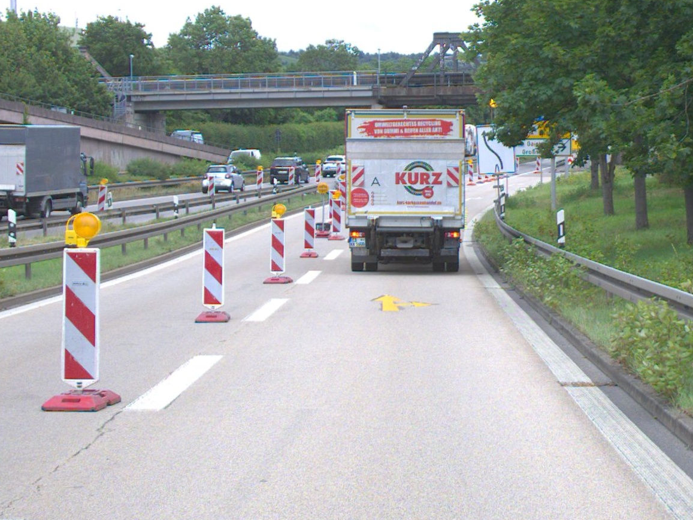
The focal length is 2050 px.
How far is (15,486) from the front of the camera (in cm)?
1185

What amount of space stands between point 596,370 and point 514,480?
8.18m

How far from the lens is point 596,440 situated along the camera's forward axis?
1437cm

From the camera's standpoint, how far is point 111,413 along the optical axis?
16098 millimetres

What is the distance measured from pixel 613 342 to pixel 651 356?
10.8ft

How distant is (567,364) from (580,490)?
9.37 m

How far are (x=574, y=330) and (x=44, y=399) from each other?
10.5 metres

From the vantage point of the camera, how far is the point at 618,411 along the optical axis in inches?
643

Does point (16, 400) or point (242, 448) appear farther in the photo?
point (16, 400)

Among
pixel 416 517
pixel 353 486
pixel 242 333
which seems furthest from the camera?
pixel 242 333

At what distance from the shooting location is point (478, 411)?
16373mm

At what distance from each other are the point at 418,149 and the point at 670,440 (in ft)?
94.6

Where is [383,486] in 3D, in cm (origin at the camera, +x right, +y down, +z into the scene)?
(21, 131, 1197)

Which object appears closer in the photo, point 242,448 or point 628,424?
point 242,448

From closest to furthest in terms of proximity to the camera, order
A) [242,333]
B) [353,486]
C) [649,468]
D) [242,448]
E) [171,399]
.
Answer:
[353,486] < [649,468] < [242,448] < [171,399] < [242,333]

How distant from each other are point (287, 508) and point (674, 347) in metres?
5.73

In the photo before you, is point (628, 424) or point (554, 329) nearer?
point (628, 424)

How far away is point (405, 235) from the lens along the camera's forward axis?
143 feet

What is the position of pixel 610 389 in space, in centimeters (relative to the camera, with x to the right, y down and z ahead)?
(236, 115, 1826)

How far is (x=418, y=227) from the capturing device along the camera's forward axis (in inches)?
1696

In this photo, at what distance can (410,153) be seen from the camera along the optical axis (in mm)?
42974

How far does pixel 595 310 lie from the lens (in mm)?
26542

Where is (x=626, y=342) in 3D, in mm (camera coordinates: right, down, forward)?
(2820, 823, 20607)
